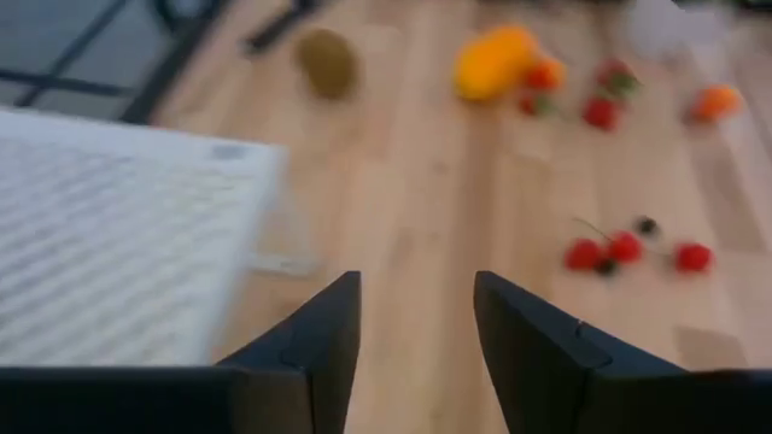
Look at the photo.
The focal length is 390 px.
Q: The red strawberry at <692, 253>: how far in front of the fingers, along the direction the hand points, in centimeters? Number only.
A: 17.6
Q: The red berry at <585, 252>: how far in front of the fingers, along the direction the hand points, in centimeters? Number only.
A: 17.7
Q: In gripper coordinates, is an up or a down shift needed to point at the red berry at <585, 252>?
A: down
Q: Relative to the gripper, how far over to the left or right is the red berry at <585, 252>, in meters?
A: 0.141 right
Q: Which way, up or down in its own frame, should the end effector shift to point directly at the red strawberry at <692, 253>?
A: down
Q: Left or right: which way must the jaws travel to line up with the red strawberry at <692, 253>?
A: right
